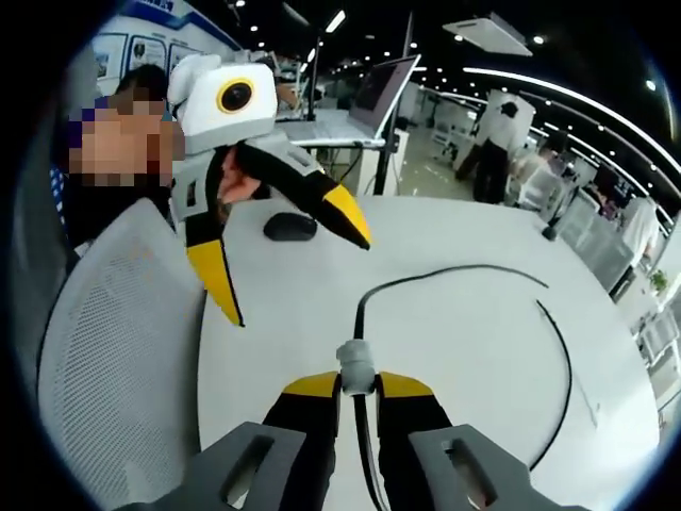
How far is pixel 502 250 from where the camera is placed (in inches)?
18.68

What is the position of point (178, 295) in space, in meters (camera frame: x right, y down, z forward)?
(-0.233, 0.042, 0.240)

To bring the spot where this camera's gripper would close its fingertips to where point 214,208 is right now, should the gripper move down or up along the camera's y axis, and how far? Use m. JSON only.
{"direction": "up", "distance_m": 0.097}

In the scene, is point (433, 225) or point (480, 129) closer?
point (433, 225)

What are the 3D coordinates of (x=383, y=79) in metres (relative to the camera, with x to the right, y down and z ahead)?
(0.093, -0.516, 0.468)

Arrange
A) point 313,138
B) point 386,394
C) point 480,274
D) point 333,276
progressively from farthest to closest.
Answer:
point 313,138
point 480,274
point 333,276
point 386,394

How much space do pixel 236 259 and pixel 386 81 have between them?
56.3 cm

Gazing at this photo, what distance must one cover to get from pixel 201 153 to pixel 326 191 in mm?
99

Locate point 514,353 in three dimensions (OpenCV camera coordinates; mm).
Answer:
(256, 139, 263)

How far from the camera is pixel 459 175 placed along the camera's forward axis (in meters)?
3.253

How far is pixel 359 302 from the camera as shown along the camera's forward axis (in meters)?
0.310

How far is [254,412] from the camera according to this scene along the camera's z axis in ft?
0.601

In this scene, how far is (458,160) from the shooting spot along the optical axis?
3.580 metres

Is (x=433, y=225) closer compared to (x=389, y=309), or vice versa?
(x=389, y=309)

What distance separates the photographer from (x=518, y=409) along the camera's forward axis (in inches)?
7.68

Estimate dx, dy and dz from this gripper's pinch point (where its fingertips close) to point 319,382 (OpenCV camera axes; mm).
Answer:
(-18, -9, -34)

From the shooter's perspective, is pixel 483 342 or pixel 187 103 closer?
pixel 187 103

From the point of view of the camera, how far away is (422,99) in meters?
4.014

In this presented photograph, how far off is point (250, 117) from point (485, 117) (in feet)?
12.444

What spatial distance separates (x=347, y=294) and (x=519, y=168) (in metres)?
2.846

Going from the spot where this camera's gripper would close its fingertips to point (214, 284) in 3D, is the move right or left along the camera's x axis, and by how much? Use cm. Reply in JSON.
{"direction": "left", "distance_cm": 8.5}

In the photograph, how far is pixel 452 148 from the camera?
145.90 inches

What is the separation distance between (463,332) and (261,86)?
0.364 meters

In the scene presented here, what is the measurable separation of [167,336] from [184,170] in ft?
0.667

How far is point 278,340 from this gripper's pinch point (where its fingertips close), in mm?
160

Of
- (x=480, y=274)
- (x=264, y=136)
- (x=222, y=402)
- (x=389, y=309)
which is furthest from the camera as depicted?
(x=480, y=274)

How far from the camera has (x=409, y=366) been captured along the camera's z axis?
24.7 centimetres
